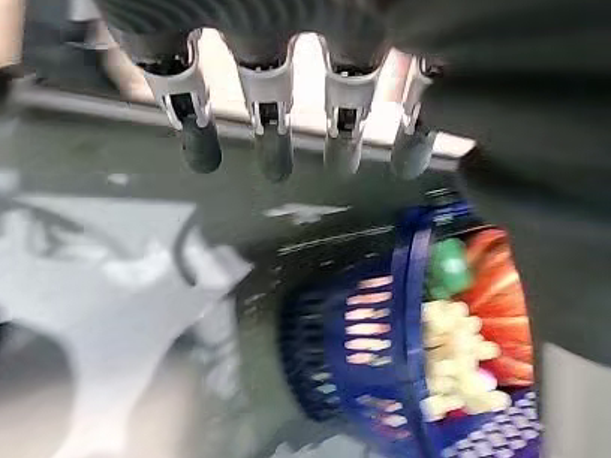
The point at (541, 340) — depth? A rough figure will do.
8 cm

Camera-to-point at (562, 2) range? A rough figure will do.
5 cm

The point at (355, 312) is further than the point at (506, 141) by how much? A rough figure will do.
44 cm

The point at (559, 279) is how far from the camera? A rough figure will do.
7 cm

